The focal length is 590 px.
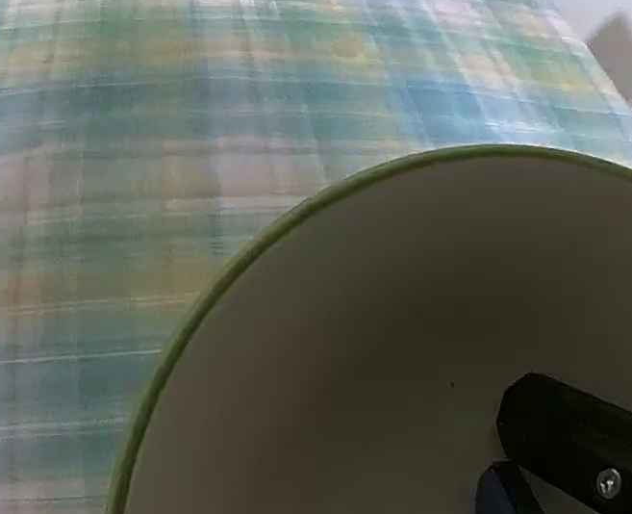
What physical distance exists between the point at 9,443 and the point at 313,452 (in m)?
0.17

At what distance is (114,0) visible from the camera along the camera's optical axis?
0.38 meters

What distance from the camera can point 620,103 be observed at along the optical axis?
44.8 cm

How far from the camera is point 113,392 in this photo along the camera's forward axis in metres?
0.23

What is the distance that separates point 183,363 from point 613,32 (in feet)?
2.92

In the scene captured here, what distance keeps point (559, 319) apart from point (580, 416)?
0.070 feet

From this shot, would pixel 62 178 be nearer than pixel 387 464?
No

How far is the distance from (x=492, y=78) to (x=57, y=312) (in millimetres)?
339

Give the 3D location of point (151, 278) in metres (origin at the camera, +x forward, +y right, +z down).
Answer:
(0.261, -0.075, 0.009)

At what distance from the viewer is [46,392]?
8.67 inches

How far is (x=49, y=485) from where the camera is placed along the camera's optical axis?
0.20 m

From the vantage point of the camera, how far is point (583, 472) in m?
0.09

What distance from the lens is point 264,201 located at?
11.80 inches

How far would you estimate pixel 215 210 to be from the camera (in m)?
0.29

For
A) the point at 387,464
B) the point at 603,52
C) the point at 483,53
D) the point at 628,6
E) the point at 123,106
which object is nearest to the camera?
the point at 387,464

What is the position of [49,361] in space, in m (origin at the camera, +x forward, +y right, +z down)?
(0.228, -0.112, 0.042)

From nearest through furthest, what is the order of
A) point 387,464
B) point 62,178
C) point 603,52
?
point 387,464
point 62,178
point 603,52

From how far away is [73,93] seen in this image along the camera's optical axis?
1.049ft

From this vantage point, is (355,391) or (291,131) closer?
(355,391)

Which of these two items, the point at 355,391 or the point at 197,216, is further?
the point at 197,216

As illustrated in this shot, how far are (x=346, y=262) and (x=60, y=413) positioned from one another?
0.583 feet

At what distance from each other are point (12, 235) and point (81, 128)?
0.254 feet

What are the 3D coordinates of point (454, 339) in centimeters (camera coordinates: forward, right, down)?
(10.9, 2.6, 1.5)
